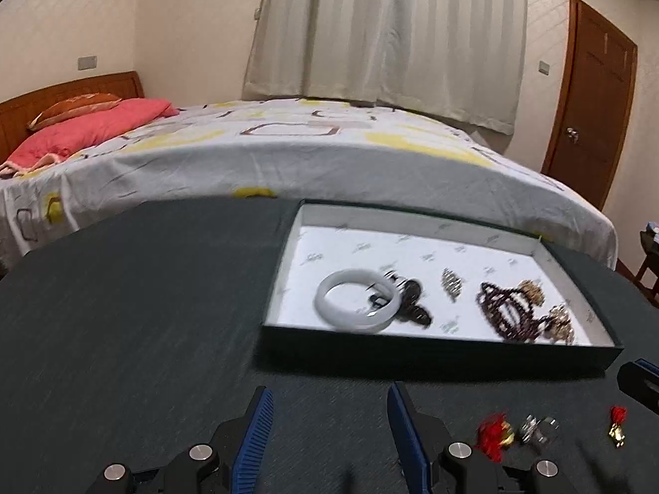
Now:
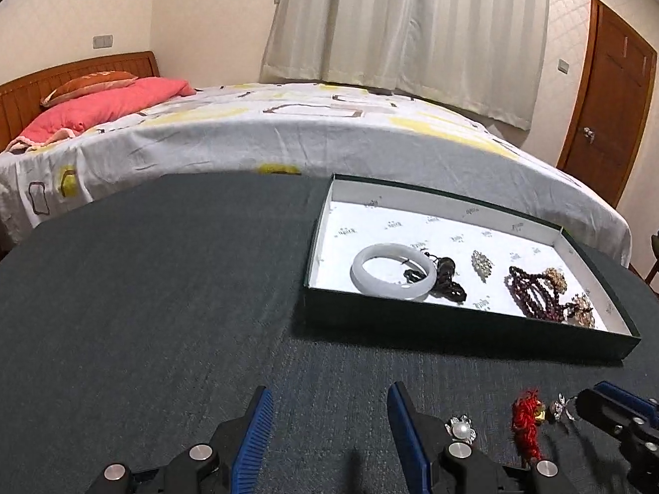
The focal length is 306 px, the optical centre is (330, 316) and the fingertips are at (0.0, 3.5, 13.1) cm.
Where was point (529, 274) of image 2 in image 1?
[502, 290]
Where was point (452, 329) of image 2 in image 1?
[415, 356]
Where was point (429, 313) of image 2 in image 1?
[391, 342]
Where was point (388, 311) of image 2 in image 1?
[348, 341]
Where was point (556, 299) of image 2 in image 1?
[531, 313]
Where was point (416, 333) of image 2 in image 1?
[377, 362]
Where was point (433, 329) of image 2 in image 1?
[396, 357]
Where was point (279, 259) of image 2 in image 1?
[246, 290]
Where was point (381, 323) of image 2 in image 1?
[339, 355]
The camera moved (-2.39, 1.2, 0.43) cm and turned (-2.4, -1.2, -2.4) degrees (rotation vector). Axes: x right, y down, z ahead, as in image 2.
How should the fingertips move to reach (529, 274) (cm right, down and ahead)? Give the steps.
Match in image 1: (502, 290)
Lens distortion: too large to triangulate
Estimated depth ≈ 26.5 cm
Right of the camera ≈ 20.5 cm
Down from the camera ≈ -4.3 cm
From the fingertips = (right, down, depth) − fingertips = (20.5, -4.3, 26.5) − (0.0, 3.5, 13.1) = (20.5, -7.8, 13.4) cm
If I closed now, would that point be between the fingertips? no
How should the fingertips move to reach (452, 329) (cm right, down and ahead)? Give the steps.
Match in image 1: (415, 356)
Lens distortion: too large to triangulate
Estimated depth ≈ 19.3 cm
Right of the camera ≈ 8.2 cm
Down from the camera ≈ 0.8 cm
From the fingertips = (right, down, depth) − fingertips = (8.2, 0.8, 19.3) − (0.0, 3.5, 13.1) = (8.2, -2.7, 6.2) cm
If I closed now, would that point be between the fingertips? no
